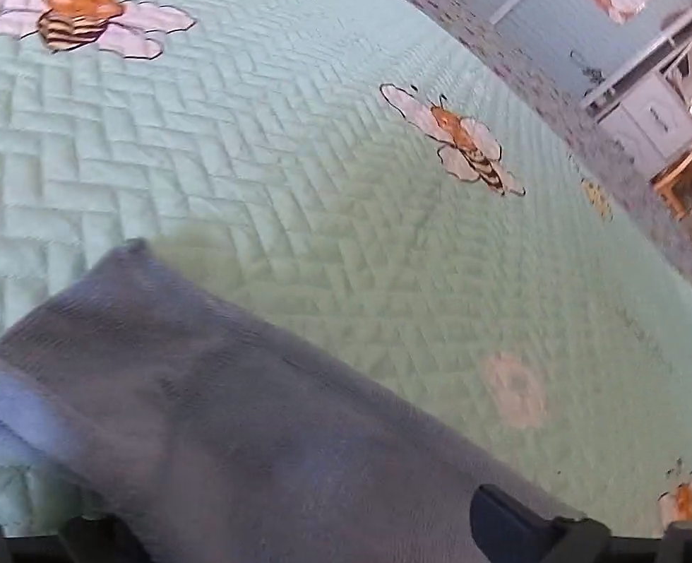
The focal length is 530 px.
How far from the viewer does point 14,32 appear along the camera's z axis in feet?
0.71

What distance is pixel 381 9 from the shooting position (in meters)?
0.63

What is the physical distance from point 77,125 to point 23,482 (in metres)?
0.15

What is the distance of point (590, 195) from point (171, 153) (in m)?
0.67

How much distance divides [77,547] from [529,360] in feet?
0.93

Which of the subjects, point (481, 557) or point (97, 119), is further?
point (97, 119)

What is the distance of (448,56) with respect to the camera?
2.185 feet

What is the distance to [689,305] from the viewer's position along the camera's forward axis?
807mm

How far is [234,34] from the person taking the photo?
341 mm

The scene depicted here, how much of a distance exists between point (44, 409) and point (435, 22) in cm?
82.4

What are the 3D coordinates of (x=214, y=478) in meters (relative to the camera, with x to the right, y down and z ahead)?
(-0.035, 0.051, 0.128)

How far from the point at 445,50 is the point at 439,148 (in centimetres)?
34.0

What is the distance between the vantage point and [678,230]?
1362mm

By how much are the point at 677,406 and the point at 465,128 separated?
1.218 ft

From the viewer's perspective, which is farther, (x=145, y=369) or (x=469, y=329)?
(x=469, y=329)

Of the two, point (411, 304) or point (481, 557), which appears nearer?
point (481, 557)

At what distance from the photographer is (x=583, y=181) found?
2.461ft

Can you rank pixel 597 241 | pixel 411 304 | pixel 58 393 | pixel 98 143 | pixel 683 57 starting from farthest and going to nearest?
pixel 683 57, pixel 597 241, pixel 411 304, pixel 98 143, pixel 58 393

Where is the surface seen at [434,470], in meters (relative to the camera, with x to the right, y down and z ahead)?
(0.033, 0.068, 0.181)

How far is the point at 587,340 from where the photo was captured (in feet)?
1.29

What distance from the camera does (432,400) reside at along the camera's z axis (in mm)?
231

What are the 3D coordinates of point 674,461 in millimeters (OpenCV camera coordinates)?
(303, 151, 392)

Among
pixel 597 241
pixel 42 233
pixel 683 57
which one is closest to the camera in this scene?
pixel 42 233
